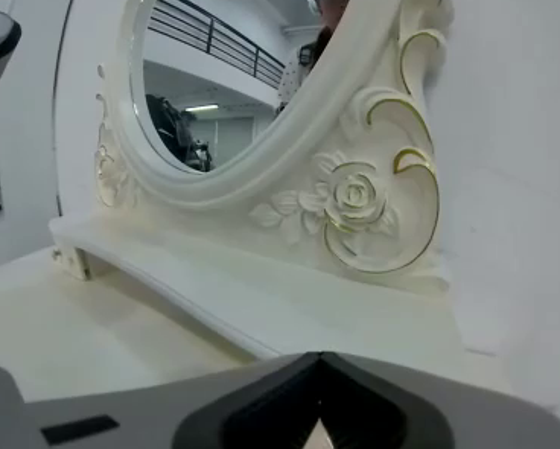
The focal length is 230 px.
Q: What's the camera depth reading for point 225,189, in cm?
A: ~29 cm
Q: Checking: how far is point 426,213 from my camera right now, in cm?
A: ~19 cm
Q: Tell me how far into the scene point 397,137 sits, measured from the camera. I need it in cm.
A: ~19 cm
